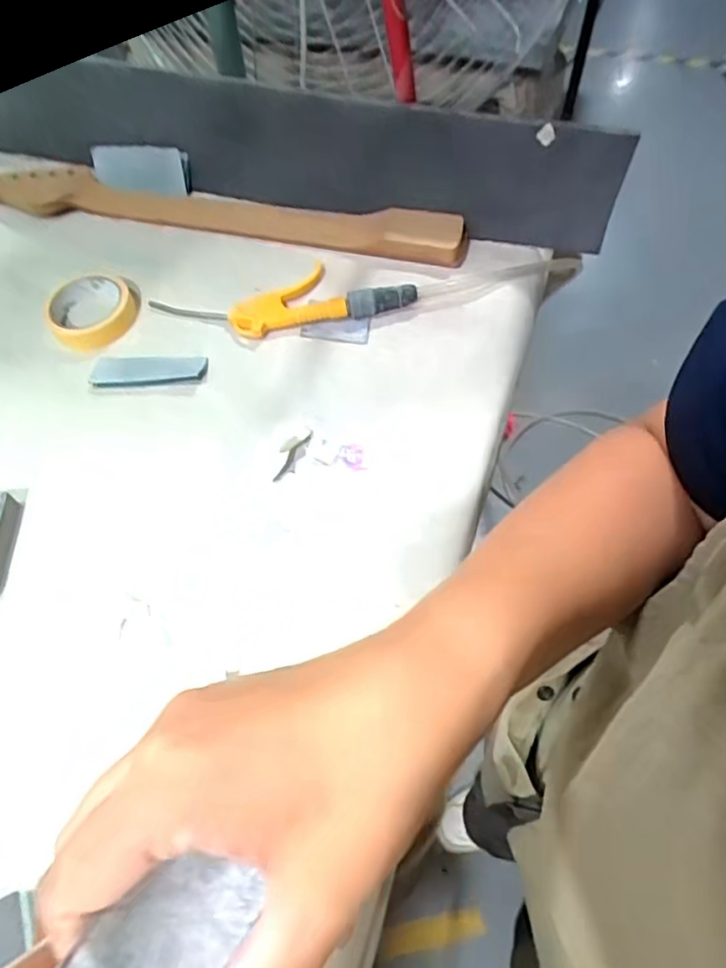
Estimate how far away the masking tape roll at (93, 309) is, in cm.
69.0
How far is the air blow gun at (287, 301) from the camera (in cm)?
68.3
